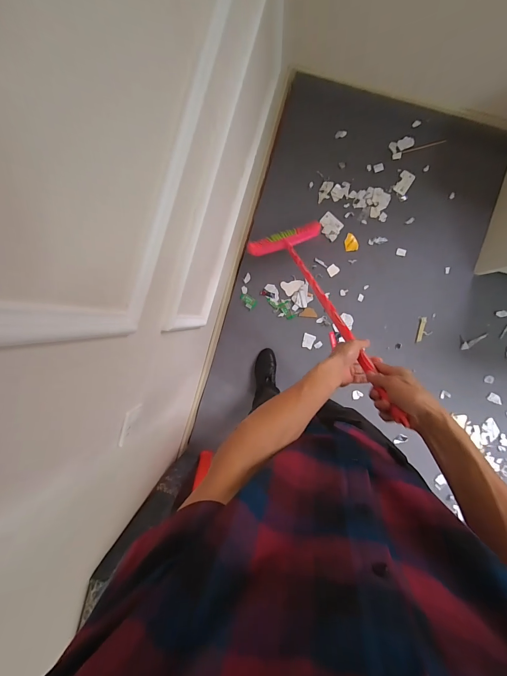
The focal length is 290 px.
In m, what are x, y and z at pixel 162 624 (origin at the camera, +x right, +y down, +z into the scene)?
(-0.056, 0.178, 0.181)

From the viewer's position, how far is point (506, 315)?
4.286 ft

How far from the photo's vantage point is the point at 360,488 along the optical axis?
344 mm

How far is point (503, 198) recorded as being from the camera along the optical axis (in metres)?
1.296

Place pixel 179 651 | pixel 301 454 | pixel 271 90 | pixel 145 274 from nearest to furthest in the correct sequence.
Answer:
1. pixel 179 651
2. pixel 301 454
3. pixel 145 274
4. pixel 271 90

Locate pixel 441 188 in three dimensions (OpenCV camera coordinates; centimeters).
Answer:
(85.3, -67.9, 132.4)

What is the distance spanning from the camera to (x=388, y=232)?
4.416 feet

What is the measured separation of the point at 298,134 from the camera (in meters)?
1.326

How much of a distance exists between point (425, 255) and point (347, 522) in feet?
4.503

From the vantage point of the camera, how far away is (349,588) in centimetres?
21.6

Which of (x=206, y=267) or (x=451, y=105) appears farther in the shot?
(x=451, y=105)

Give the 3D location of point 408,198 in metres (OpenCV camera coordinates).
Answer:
(0.707, -0.634, 1.326)

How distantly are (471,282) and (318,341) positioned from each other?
2.439 ft

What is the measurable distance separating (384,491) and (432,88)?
1.603 meters

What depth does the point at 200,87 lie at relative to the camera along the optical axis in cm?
51.2

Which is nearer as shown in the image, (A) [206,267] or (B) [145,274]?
(B) [145,274]

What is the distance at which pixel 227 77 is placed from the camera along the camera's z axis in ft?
2.029

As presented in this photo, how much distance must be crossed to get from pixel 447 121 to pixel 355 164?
408 millimetres

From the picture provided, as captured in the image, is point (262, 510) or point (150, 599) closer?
point (150, 599)

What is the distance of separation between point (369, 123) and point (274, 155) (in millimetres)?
443

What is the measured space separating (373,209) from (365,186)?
0.112 metres

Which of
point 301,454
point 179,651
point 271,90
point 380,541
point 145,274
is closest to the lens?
point 179,651

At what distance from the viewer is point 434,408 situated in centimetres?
41.7
